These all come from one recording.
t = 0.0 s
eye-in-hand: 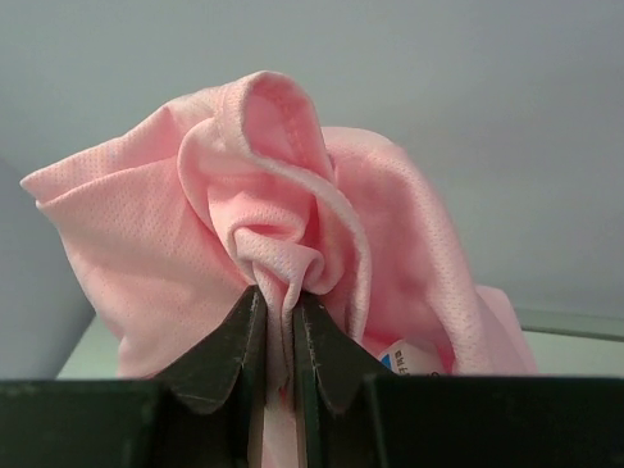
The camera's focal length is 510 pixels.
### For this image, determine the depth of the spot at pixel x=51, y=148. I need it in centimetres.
70

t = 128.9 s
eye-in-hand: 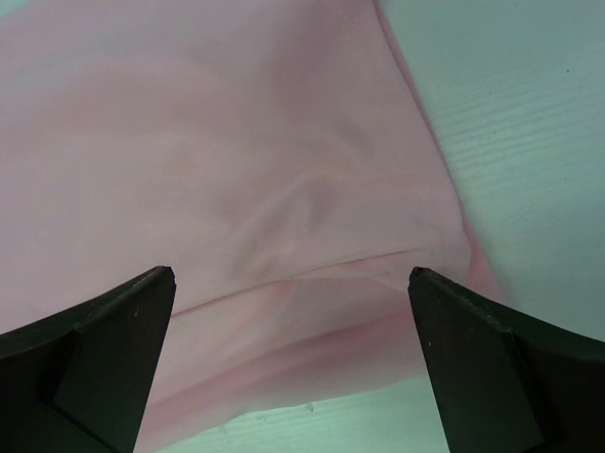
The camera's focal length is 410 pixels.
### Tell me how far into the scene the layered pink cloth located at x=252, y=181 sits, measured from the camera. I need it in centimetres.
20

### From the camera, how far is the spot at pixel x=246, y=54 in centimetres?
19

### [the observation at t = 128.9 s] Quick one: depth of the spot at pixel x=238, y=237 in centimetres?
20

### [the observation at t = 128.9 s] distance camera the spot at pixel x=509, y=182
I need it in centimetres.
18

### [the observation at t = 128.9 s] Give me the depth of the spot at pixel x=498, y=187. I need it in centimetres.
18

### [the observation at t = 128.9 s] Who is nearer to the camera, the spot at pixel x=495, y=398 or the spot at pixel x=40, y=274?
spot at pixel x=495, y=398

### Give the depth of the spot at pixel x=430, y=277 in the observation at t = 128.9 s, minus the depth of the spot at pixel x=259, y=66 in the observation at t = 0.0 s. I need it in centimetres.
-33

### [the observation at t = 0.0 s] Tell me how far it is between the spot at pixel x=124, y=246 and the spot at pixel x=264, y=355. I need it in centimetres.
6

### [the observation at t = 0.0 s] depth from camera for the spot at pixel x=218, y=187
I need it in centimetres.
14

